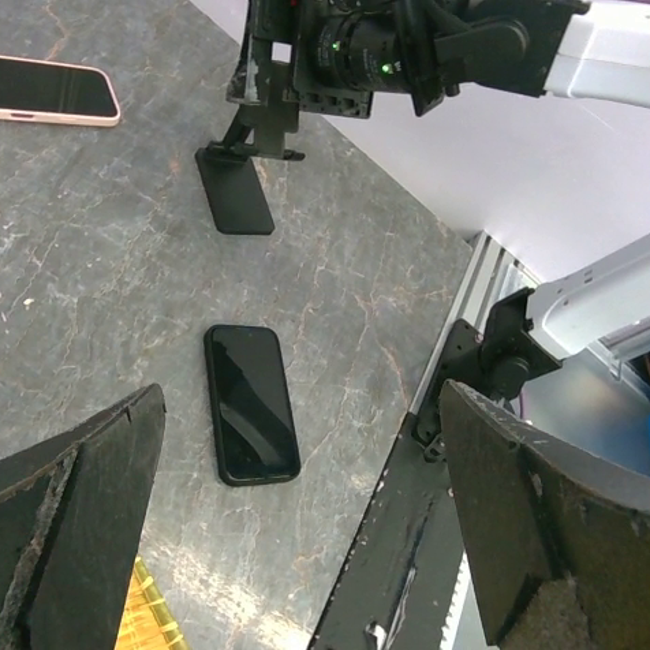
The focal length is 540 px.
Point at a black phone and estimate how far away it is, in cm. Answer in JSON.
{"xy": [254, 430], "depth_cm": 47.7}
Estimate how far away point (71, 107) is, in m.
0.54
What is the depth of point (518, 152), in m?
0.74
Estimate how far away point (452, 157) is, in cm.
78.1
